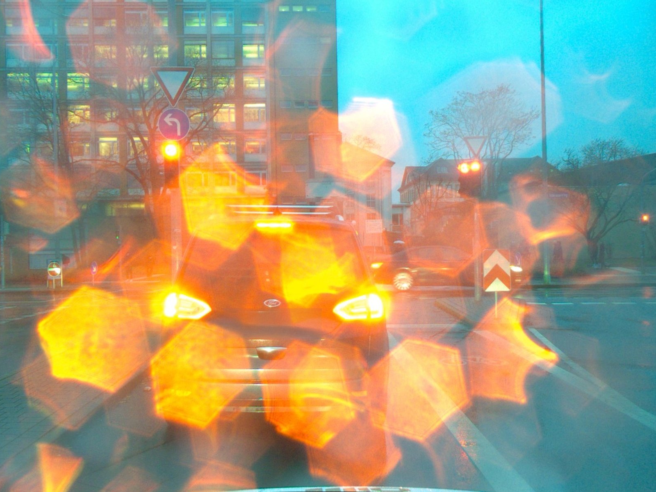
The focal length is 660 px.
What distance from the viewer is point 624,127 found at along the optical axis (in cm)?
1180

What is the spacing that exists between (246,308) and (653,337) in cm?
899

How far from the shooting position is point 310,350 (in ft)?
15.4

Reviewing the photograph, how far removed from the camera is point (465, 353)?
40.7 feet

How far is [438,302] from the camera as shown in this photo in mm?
12599

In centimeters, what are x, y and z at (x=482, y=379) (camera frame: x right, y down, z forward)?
(287, 237, 1234)

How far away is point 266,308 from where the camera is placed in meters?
4.70

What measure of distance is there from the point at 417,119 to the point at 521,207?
4160mm

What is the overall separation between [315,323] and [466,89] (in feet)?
39.0

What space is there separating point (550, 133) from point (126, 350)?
8.28 metres

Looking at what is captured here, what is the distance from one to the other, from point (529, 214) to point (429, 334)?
14.9ft

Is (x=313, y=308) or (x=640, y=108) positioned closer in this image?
(x=313, y=308)

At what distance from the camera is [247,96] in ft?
41.8

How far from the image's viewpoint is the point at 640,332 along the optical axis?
37.9 ft

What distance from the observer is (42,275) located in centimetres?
2810

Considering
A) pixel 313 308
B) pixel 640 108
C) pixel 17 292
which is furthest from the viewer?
pixel 17 292

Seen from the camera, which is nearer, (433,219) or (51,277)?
(433,219)

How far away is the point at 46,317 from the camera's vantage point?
92.0ft

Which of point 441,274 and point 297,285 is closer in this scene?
point 297,285

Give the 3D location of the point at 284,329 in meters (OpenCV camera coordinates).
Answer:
(-0.31, 0.56, 4.66)

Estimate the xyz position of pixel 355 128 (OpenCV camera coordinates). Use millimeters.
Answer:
(653, -2667, 15836)

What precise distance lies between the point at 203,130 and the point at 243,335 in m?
8.59

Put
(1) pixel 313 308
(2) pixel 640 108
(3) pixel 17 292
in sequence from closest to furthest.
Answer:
1. (1) pixel 313 308
2. (2) pixel 640 108
3. (3) pixel 17 292
